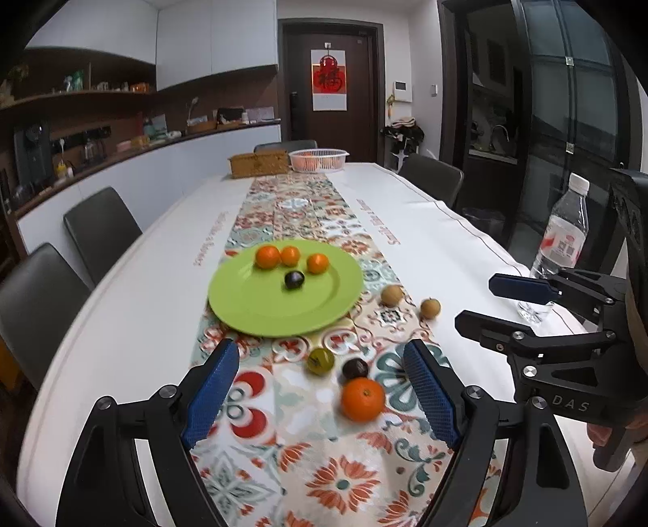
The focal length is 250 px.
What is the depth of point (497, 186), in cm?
187.3
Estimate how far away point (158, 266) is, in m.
0.430
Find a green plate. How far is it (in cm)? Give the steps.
Location: (251, 308)
Edge pixels: (207, 290), (364, 286)
Size in the image = √((364 - 207)² + (290 - 286)²) = 157 px
True size ≈ 21.7 cm
Distance from the camera = focal length × true size / size in the image = 250 × 21.7 / 157 = 34.6 cm
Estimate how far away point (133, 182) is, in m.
1.060
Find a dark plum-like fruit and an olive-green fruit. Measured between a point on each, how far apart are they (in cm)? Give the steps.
Dark plum-like fruit: pixel (355, 369), depth ≈ 22.3 cm
Olive-green fruit: pixel (320, 361), depth ≈ 23.1 cm
Difference in the image plane ≈ 3.4 cm
Depth difference = 23.1 - 22.3 = 0.8 cm
Distance = √(difference in the image plane² + depth difference²) = √(3.4² + 0.8²) = 3.5 cm
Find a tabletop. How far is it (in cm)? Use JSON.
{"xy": [446, 227], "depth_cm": 53.4}
